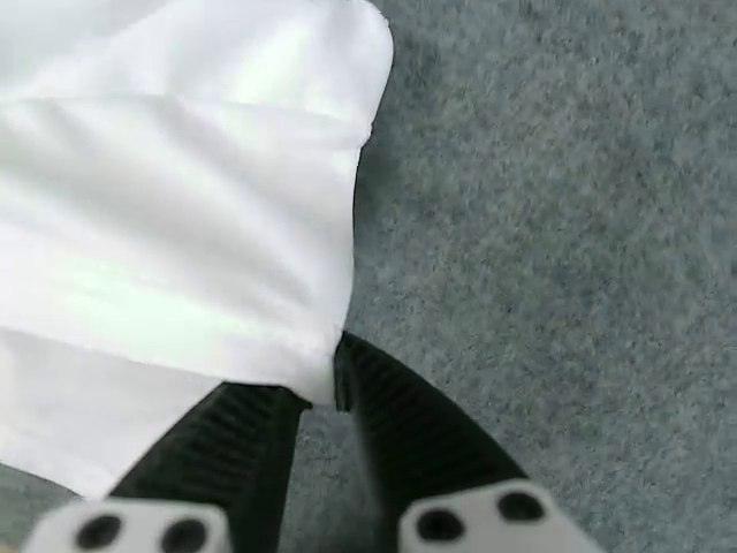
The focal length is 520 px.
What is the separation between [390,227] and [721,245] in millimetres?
186

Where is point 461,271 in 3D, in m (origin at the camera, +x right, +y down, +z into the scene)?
(0.051, 0.001, 0.267)

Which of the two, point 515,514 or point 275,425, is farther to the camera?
point 275,425

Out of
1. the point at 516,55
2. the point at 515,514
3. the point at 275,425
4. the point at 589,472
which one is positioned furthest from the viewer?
the point at 589,472

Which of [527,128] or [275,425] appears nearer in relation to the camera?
[275,425]

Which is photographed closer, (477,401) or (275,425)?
(275,425)

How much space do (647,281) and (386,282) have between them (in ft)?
0.476

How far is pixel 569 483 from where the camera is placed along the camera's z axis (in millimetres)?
304

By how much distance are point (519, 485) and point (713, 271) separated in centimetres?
27.3

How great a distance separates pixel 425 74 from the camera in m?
0.245

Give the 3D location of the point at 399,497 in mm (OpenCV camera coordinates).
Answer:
(6, 36, 83)

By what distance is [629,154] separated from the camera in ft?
0.885

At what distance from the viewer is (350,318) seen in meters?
0.262

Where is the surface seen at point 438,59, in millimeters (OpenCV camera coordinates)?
(36, -98, 244)

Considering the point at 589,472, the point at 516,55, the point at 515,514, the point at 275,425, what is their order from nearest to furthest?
the point at 515,514
the point at 275,425
the point at 516,55
the point at 589,472

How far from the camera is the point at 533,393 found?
28.8cm

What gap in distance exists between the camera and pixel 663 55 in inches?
10.28

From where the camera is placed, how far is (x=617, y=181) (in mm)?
271

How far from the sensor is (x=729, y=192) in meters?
0.282

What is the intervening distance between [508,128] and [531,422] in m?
0.159

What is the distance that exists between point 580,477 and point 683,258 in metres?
0.137

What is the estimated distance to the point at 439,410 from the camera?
10.2 centimetres

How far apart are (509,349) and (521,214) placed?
7.2 cm
